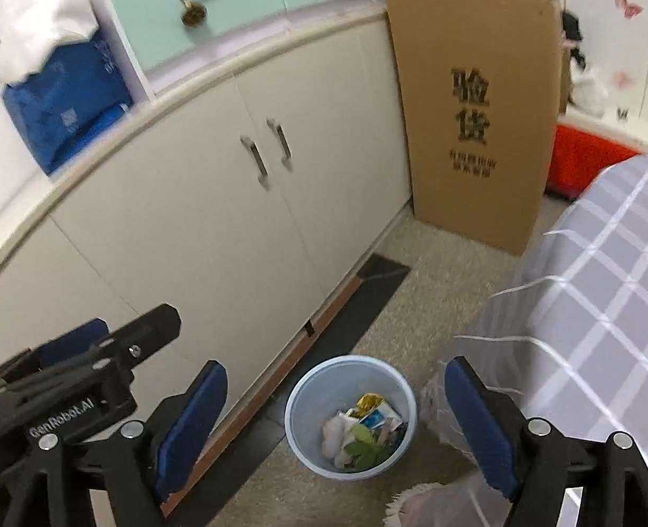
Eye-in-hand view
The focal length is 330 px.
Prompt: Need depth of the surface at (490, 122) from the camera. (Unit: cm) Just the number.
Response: 73.8

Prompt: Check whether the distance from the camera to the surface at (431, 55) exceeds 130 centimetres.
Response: nope

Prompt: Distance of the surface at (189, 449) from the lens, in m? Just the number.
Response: 0.075

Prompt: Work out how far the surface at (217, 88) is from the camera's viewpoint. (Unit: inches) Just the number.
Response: 18.8

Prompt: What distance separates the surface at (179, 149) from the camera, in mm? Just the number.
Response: 474

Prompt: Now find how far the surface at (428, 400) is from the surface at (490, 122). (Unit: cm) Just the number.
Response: 71.2

